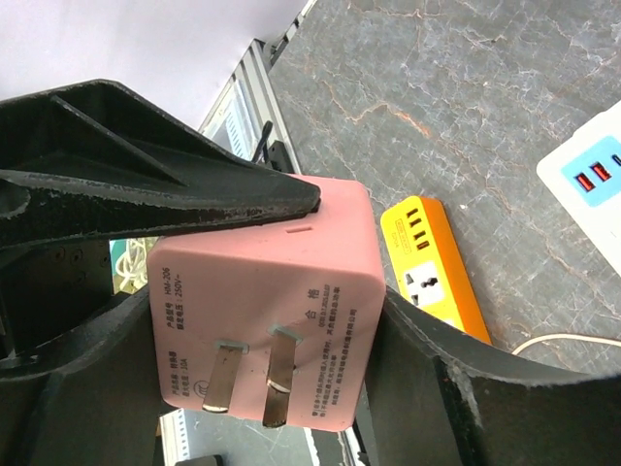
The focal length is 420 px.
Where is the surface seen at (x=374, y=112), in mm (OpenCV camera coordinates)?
(69, -133, 471)

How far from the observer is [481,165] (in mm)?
371

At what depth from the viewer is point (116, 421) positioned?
3.35 inches

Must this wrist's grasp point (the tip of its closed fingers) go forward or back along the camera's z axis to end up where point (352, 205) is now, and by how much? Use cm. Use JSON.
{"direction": "back", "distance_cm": 2.0}

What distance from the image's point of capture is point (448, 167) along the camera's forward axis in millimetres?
395

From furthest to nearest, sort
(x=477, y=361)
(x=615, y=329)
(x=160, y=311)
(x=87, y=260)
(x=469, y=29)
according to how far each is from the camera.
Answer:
(x=469, y=29) > (x=615, y=329) > (x=87, y=260) > (x=160, y=311) > (x=477, y=361)

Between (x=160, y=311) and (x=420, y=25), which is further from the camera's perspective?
(x=420, y=25)

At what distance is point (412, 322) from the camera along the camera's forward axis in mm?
100

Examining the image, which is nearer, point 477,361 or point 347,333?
point 477,361

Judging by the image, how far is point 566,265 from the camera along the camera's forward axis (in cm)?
31.6

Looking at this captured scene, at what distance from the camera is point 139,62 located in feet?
2.150

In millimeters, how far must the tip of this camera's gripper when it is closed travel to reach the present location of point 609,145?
248

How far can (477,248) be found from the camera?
36.7 centimetres

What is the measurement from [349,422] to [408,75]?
1.288ft

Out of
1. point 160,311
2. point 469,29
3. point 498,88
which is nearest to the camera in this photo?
point 160,311

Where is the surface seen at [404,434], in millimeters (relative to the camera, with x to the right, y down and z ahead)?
(21, 46, 97)

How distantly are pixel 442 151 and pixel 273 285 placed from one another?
0.337 metres

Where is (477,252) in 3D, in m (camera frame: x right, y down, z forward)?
(0.139, 0.017, 0.366)

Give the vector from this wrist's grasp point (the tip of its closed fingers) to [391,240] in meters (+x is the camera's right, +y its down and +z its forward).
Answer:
(0.090, -0.011, 0.246)

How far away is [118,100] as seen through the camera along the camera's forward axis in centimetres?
12.6

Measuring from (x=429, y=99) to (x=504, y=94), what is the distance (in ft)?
0.242

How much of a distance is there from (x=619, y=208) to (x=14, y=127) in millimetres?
311

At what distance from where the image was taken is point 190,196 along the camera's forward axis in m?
0.106

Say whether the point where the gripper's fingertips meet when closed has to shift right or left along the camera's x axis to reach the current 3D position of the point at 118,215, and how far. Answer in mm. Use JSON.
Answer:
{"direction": "left", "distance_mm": 28}

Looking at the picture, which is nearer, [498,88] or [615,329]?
[615,329]

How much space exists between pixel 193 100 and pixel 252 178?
2.300 feet

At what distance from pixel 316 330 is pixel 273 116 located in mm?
553
